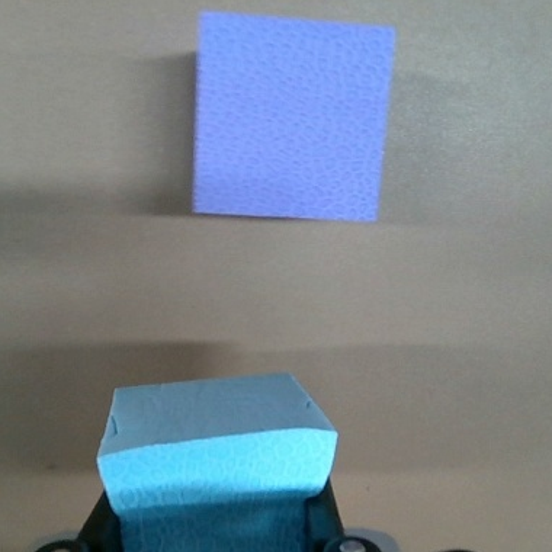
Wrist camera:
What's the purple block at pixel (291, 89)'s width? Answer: 2.2 inches
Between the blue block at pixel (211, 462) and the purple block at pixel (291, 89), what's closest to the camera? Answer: the blue block
